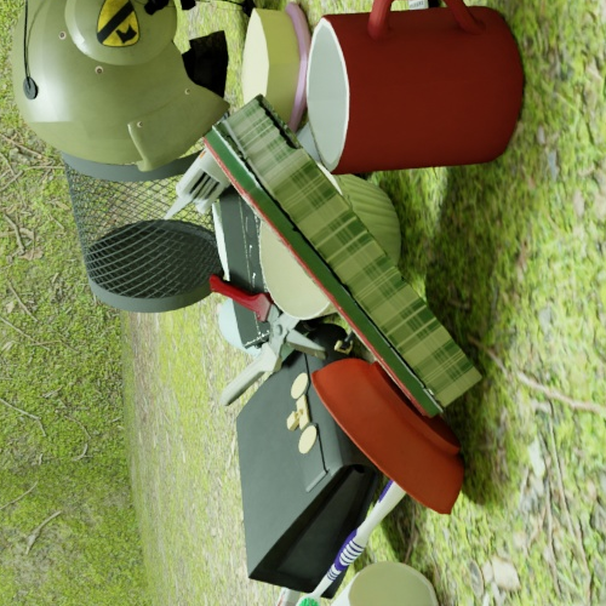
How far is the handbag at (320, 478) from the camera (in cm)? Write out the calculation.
Opposite edges: (311, 323), (334, 560)
Real size across the view ≈ 18.9 cm
Size in pixels = √((334 − 311)² + (560 − 323)²) = 238 px
Focal length ≈ 1110 px
Distance from the camera = focal length × real size ÷ size in pixels = 1110 × 18.9 ÷ 238 = 88.1 cm
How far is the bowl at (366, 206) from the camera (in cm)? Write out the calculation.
Opposite edges: (266, 290), (394, 208)
Real size across the view ≈ 11.2 cm
Size in pixels = √((394 − 266)² + (290 − 208)²) = 152 px
Distance from the camera = focal length × real size ÷ size in pixels = 1110 × 11.2 ÷ 152 = 81.8 cm
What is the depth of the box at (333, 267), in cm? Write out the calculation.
Opposite edges: (228, 114), (460, 397)
Real size across the view ≈ 22.4 cm
Size in pixels = √((460 − 228)² + (397 − 114)²) = 366 px
Distance from the camera = focal length × real size ÷ size in pixels = 1110 × 22.4 ÷ 366 = 67.9 cm
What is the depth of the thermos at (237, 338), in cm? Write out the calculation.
Opposite edges: (216, 310), (263, 346)
Real size across the view ≈ 6.0 cm
Size in pixels = √((263 − 216)² + (346 − 310)²) = 59 px
Distance from the camera = focal length × real size ÷ size in pixels = 1110 × 6.0 ÷ 59 = 112.9 cm
